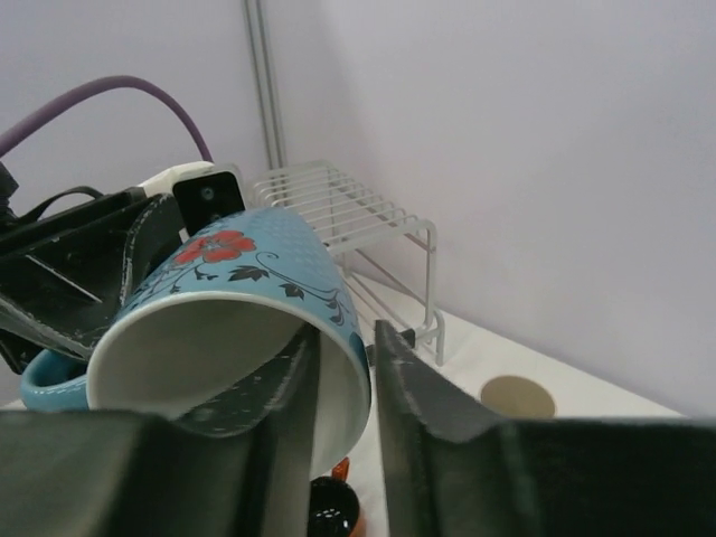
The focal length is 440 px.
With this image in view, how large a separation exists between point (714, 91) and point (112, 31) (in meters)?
0.749

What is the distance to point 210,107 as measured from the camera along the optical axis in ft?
2.533

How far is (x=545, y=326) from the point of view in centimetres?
64.8

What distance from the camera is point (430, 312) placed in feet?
1.931

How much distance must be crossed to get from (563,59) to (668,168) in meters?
0.165

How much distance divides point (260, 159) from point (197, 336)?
767mm

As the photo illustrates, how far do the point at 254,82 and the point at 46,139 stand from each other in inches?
14.35

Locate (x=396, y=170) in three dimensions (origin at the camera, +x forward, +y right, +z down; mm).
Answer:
(718, 63, -166)

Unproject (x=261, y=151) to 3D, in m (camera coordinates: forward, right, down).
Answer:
(0.878, -0.194, -0.242)

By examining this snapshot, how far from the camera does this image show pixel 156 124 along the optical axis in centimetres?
71.2

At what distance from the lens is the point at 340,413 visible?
14.9cm

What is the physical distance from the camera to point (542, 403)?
18.32 inches

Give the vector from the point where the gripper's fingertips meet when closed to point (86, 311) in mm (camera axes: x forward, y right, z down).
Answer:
(17, -100, -5)

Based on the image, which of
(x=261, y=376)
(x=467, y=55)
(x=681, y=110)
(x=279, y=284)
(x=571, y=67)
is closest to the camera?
(x=261, y=376)

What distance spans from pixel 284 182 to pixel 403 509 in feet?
2.307

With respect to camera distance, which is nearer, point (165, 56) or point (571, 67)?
point (571, 67)

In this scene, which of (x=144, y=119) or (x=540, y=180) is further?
(x=144, y=119)

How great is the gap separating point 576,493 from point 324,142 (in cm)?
81.7

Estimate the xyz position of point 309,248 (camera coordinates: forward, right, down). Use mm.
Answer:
(159, -18, -8)

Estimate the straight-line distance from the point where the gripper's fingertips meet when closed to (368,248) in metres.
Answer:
0.695

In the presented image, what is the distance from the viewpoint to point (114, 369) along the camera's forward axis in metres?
0.133

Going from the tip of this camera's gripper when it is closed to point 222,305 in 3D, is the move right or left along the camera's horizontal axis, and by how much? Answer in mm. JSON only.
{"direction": "left", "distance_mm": 52}

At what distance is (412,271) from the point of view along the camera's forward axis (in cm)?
78.8

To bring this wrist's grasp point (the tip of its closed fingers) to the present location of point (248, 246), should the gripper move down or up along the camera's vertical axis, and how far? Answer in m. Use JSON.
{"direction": "up", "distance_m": 0.028}

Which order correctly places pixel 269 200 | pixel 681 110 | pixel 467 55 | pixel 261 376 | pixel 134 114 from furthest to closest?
pixel 134 114
pixel 269 200
pixel 467 55
pixel 681 110
pixel 261 376

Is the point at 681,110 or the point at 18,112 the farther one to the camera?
the point at 18,112

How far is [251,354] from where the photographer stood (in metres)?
0.181
